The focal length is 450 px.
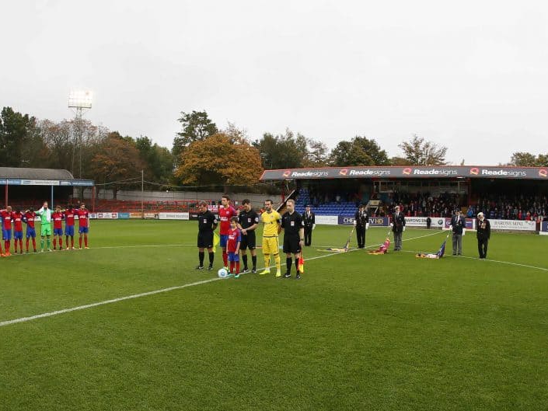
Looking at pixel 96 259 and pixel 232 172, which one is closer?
pixel 96 259

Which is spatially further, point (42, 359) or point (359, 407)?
point (42, 359)

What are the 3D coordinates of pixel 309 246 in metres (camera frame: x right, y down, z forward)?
(1.57, 1.77, 19.23)

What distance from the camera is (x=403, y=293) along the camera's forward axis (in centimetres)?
922

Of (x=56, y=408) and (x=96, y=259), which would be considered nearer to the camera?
(x=56, y=408)

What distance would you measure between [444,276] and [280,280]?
428cm

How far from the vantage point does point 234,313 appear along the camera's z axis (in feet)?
25.5

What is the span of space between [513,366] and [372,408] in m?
2.12

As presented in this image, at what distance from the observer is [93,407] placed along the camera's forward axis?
4.50 metres

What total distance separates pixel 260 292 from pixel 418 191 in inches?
1382

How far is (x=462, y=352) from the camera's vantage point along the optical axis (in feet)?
18.4

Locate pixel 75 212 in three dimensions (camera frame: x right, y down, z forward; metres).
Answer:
(-7.92, 0.29, 19.22)

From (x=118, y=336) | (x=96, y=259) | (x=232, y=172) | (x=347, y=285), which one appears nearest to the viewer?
(x=118, y=336)

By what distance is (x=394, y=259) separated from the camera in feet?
48.5

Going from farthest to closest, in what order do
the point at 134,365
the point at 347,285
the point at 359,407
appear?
the point at 347,285 > the point at 134,365 > the point at 359,407

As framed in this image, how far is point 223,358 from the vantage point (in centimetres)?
564

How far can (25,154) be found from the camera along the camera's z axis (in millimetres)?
70750

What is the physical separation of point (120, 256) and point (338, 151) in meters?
55.0

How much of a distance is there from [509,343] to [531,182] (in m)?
37.5

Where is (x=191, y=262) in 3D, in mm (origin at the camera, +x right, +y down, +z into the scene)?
(-2478, 1743, 14175)

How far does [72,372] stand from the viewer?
536 cm

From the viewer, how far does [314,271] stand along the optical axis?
12131 millimetres

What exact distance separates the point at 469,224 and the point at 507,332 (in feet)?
93.6
